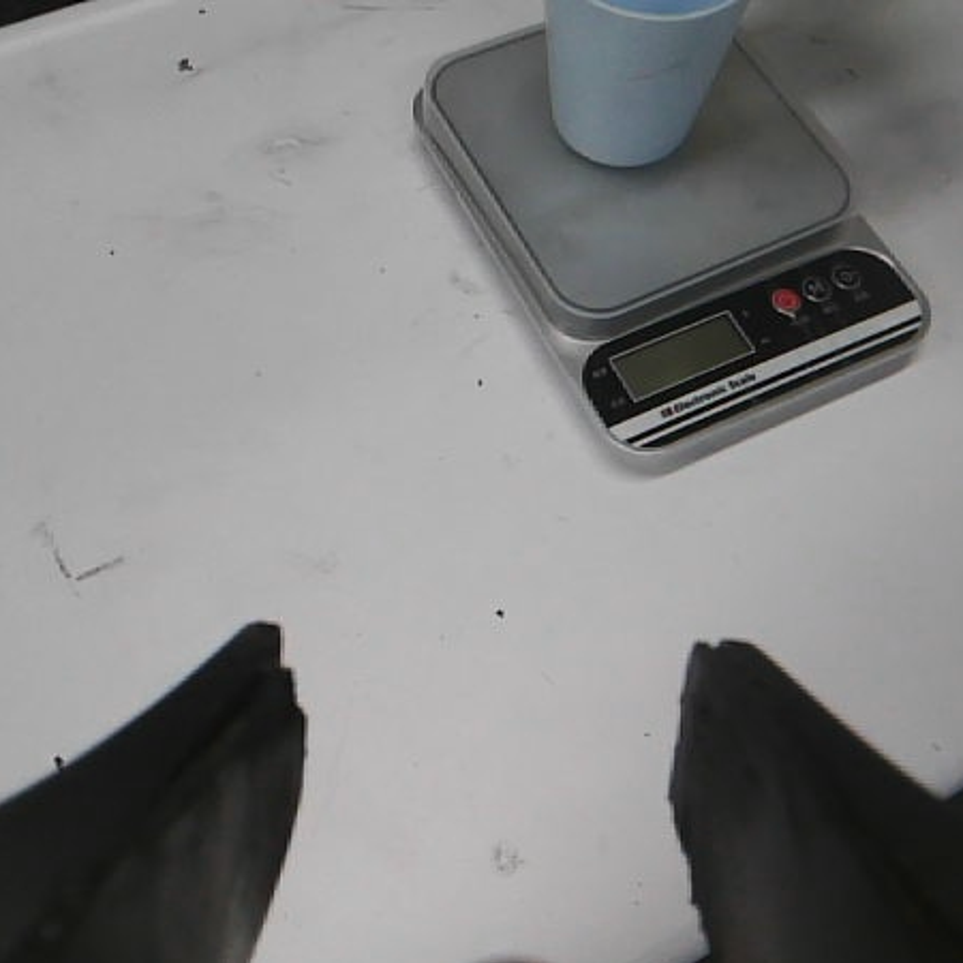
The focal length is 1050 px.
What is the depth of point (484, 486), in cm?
39.5
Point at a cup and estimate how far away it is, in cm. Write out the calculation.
Pixel: (632, 63)
Edge pixels: (551, 83), (711, 83)
Size in pixels = 711 - 551 = 160 px
Actual size ≈ 5.9 cm
Depth = focal length · actual size / size in pixels = 1050 · 5.9 / 160 = 38.7 cm
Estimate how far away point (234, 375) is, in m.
0.413
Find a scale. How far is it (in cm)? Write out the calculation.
Pixel: (709, 289)
Edge pixels: (524, 302), (813, 126)
Size in pixels = √((813 - 524)² + (302 - 126)²) = 338 px
Actual size ≈ 14.4 cm
Depth = focal length · actual size / size in pixels = 1050 · 14.4 / 338 = 44.7 cm
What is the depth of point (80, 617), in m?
0.366
